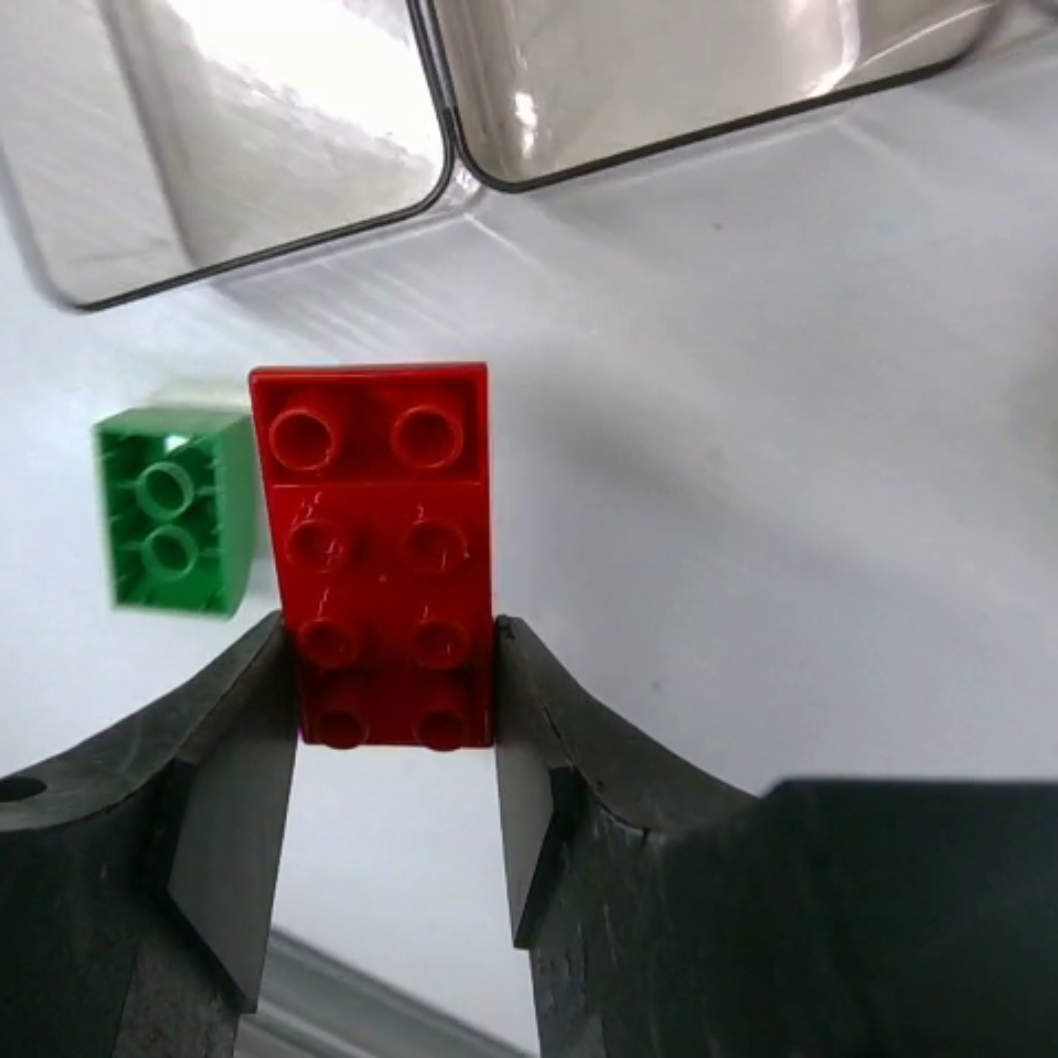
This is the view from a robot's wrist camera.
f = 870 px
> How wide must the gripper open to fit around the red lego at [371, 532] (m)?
0.033 m
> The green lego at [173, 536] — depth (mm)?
212 mm
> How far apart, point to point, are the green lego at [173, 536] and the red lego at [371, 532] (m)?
0.097 m
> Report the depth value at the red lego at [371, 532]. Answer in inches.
5.1 in
